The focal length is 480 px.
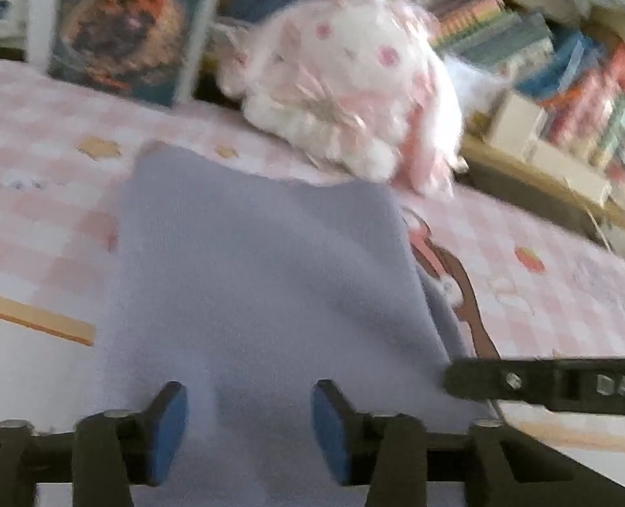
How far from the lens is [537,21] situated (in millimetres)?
492

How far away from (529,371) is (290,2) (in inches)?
19.32

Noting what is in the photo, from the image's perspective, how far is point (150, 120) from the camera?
42.0cm

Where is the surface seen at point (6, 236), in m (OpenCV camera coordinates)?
(-0.186, -0.012, 0.255)

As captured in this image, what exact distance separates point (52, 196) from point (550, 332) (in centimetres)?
39.0

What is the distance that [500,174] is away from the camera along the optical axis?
1.869 feet

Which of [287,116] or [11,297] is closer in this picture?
[11,297]

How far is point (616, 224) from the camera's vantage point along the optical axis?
554 mm

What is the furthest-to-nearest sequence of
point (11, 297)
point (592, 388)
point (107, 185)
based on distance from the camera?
point (107, 185) → point (11, 297) → point (592, 388)

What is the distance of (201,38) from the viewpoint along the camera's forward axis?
0.432 m

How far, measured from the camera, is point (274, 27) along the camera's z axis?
423 mm

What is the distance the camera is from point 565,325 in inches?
14.76

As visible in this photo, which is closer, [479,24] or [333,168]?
[333,168]

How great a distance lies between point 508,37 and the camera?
19.95 inches

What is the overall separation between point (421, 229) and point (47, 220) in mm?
297

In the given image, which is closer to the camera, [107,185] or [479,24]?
[107,185]

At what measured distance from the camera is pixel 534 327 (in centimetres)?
35.4

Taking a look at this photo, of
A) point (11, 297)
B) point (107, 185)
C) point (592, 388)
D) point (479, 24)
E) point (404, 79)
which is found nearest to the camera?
point (592, 388)

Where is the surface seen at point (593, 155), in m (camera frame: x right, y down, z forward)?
(0.368, -0.128, 0.546)

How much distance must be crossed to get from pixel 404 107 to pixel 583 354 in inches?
10.22

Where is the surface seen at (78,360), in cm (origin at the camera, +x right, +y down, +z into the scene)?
(-11.1, 5.1, 20.9)

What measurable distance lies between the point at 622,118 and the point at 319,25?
42.0 cm

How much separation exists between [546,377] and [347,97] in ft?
1.064
